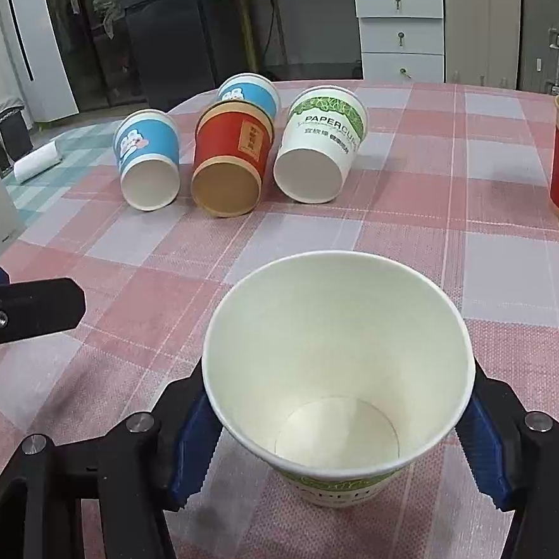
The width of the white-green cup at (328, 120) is 5.7 cm.
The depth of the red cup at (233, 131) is 29.3 cm.
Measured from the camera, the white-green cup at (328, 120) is 29.1 cm away.
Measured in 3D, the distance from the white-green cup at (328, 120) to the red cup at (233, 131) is 7.6 cm.
